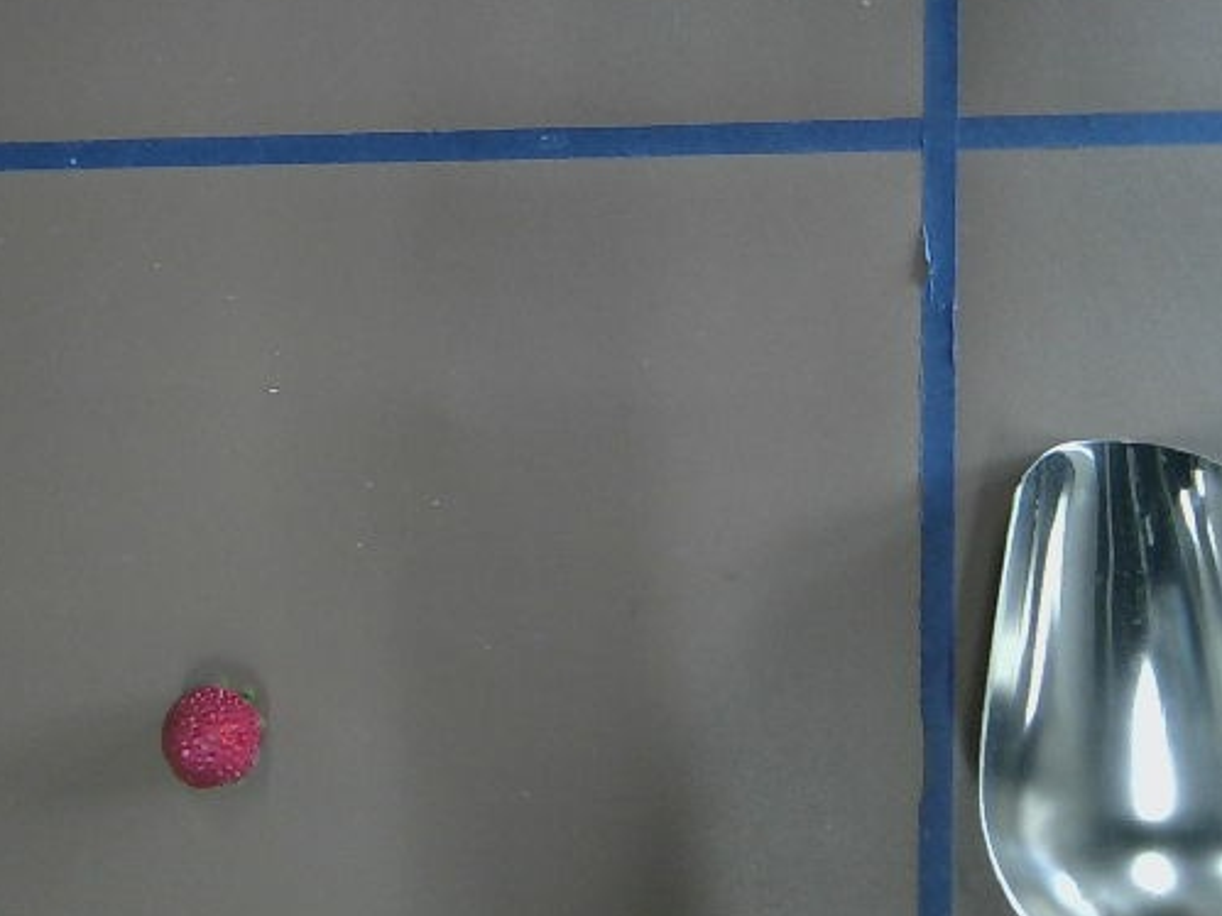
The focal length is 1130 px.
Query: Tell me if the strawberry is wider than 0.014 m. (Y/N)
Result: Y.
Query: Say the depth of the strawberry. Measure in meters.
Result: 0.363 m.
